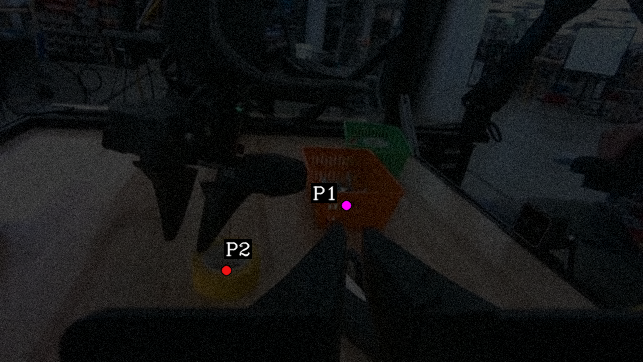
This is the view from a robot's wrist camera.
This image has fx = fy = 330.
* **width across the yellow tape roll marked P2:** 0.058 m
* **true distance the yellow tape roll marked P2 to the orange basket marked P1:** 0.157 m
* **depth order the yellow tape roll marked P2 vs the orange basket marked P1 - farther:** the orange basket
